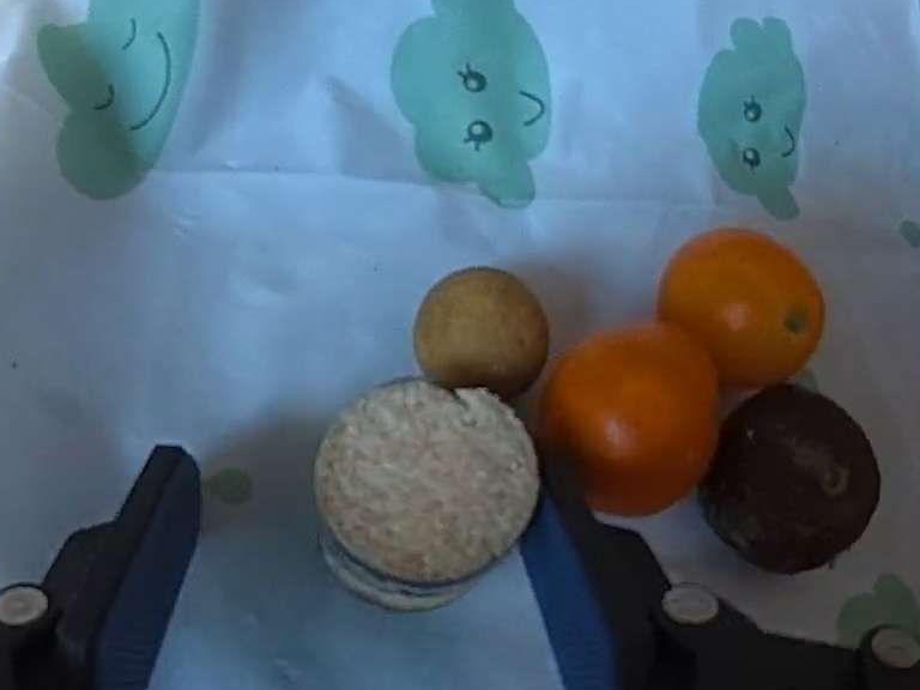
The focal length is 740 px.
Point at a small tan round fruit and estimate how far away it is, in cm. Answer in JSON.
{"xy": [483, 321], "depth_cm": 13.3}
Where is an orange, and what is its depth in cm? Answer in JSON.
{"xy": [629, 413], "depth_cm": 11.3}
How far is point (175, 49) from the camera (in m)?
0.170
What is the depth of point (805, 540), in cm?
10.9
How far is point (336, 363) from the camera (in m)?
0.146
